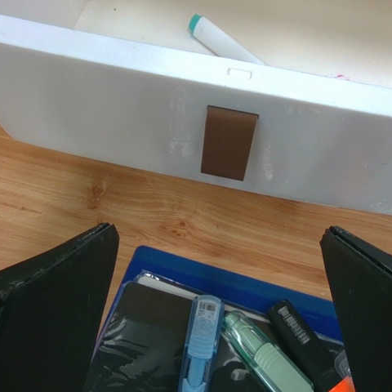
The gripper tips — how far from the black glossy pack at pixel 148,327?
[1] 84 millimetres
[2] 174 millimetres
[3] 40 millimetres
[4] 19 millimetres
2
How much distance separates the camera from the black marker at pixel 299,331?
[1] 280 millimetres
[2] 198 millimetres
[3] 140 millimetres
1
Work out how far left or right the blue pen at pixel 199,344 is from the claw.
left by 16 millimetres
